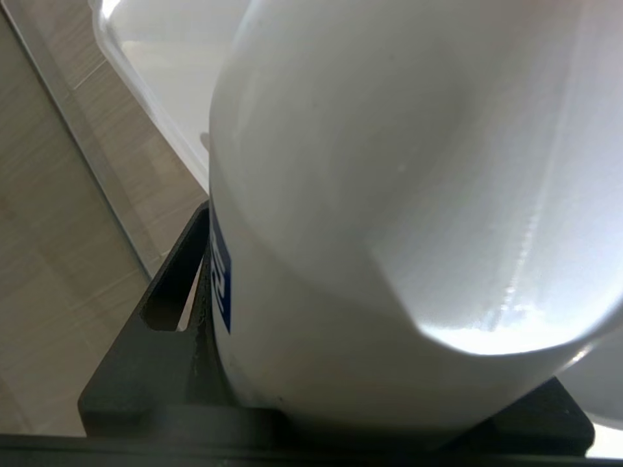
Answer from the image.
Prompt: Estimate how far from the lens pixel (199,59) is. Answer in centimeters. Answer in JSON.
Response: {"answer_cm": 24.6}

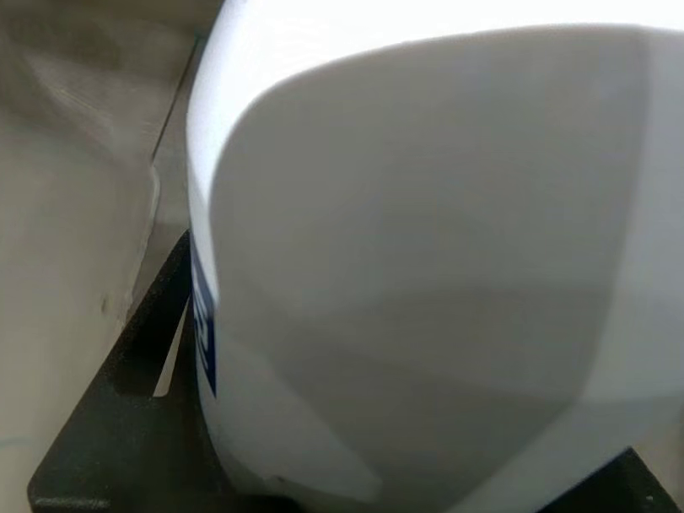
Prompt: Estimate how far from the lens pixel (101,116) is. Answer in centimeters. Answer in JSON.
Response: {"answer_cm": 47.8}

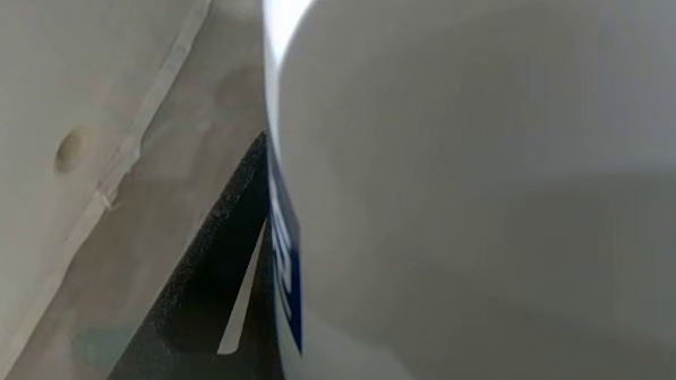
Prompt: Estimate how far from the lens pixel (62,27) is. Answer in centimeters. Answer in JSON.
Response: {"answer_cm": 24.0}

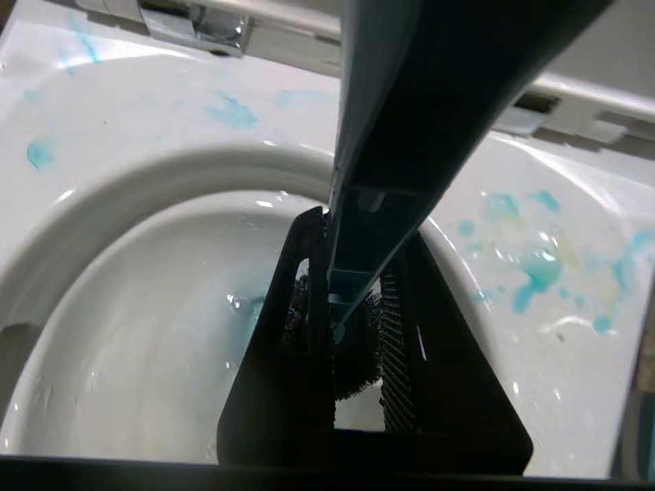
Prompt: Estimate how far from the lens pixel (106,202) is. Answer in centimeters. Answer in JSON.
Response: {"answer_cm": 25.3}

